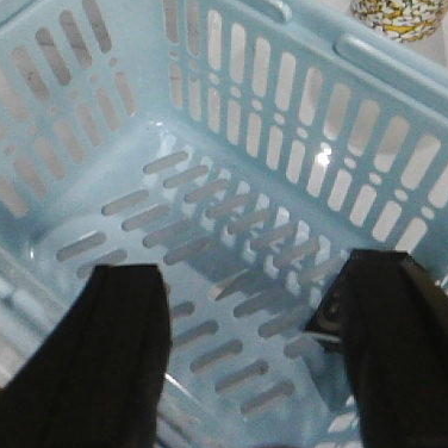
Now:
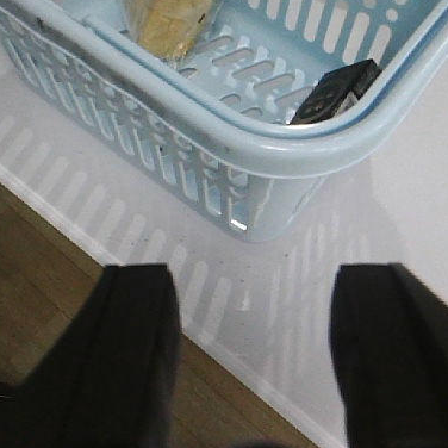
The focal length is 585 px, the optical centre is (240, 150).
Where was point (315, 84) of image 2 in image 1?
[343, 257]
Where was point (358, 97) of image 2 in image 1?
hidden
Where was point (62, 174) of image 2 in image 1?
hidden
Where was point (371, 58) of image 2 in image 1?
[405, 249]
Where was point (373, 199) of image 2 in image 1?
hidden
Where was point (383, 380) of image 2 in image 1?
on the gripper
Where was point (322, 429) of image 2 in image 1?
out of view
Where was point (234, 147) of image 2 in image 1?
out of view
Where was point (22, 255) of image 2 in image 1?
hidden
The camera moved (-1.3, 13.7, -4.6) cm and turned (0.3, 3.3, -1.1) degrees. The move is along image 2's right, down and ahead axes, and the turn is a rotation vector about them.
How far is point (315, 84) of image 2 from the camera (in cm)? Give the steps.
Same point in image 1: (343, 257)
Lens distortion: small
With the camera's turn undone = (343, 257) rotated by (-0.3, -3.3, 1.1) degrees = (307, 261)
Parallax in y = 261 - 84 = 177 px
Pixels from centre = 261 - 150 = 111 px
Depth = (focal length × move down - pixels from centre × move ahead) / parallax = (585 × 13.7 - 111 × (-4.6)) / 177 = (8014.5 - (-510.6)) / 177 = 8525.1 / 177 = 48.2 cm
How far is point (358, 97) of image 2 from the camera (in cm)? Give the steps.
Same point in image 1: hidden, so can't triangulate
Depth ≈ 41.6 cm
